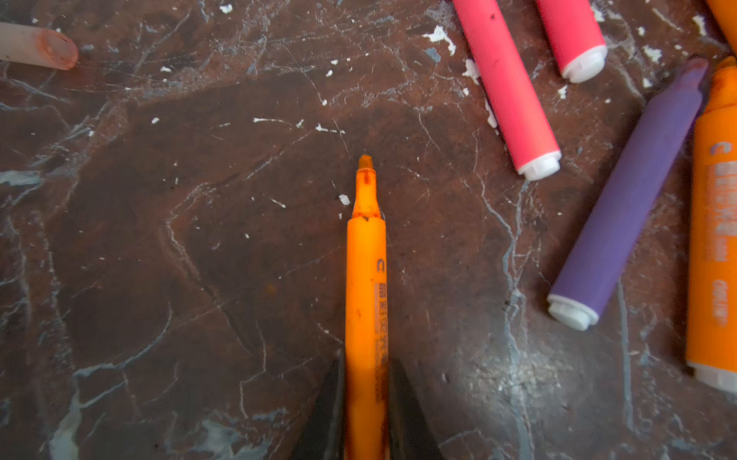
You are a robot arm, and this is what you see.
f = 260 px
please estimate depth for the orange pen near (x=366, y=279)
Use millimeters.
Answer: 91
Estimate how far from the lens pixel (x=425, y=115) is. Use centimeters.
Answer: 11.7
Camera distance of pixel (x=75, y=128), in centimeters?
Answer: 12.3
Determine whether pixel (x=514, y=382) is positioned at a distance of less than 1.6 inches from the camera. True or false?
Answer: false
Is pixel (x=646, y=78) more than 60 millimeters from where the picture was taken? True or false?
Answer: true
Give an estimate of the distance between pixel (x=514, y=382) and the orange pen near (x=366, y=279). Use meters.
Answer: 0.067
